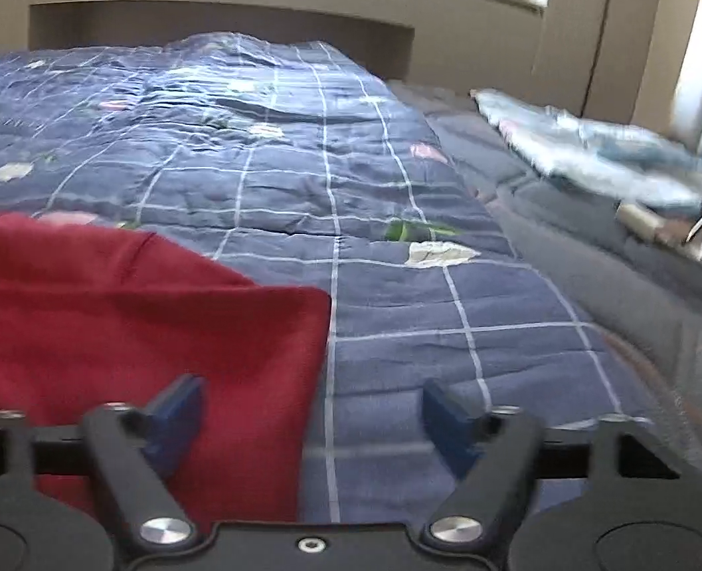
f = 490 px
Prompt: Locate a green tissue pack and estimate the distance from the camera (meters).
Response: green tissue pack not visible

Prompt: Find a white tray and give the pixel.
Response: can't see any white tray

